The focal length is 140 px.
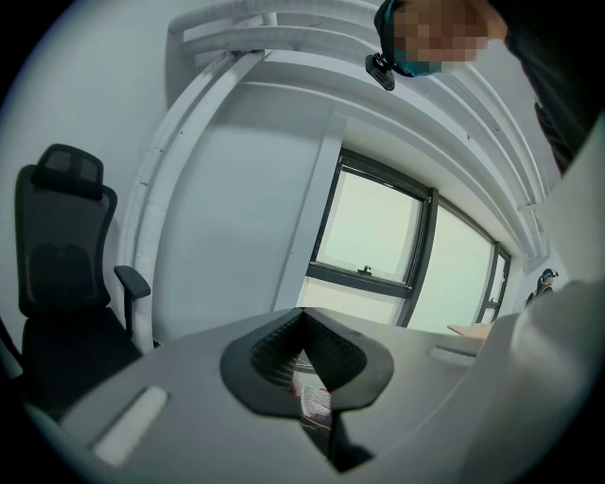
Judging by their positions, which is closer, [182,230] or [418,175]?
[182,230]

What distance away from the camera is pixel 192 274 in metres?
0.616

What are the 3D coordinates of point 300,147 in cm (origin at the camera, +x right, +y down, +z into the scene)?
(-1.1, -46.1, 65.1)

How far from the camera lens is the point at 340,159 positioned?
929 millimetres

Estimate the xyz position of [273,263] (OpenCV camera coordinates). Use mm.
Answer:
(-130, 112, 633)

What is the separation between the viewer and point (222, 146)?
2.083 ft

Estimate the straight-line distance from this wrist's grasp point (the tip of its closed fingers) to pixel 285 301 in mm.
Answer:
560

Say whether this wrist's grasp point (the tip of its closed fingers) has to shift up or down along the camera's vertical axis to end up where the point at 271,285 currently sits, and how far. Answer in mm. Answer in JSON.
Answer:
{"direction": "down", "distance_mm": 165}

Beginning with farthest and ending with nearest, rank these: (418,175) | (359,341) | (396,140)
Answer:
(418,175)
(396,140)
(359,341)

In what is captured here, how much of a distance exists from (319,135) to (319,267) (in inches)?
30.86

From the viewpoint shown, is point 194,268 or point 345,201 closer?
point 194,268

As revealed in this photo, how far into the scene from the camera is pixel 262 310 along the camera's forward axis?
625mm

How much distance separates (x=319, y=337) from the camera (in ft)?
0.277

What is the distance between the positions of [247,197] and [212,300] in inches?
21.46

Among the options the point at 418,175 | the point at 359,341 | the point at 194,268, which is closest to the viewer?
the point at 359,341

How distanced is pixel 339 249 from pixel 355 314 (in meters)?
0.529

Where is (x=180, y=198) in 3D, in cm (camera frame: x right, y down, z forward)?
(-66.3, -21.6, 61.9)

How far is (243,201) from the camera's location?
0.634 m

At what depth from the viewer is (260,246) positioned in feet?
2.076

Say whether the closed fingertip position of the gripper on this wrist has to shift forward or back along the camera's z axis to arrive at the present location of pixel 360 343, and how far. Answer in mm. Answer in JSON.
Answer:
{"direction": "back", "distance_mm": 51}

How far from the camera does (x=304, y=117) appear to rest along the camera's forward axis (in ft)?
2.152

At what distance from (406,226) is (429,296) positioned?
0.657 metres

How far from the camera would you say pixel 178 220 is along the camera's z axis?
617 millimetres

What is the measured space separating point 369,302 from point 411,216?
2.665 ft

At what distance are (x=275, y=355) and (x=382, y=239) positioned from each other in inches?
45.20

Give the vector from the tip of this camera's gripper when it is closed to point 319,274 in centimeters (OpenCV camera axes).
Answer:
(10.4, 18.6, 81.5)

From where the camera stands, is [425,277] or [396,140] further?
[425,277]
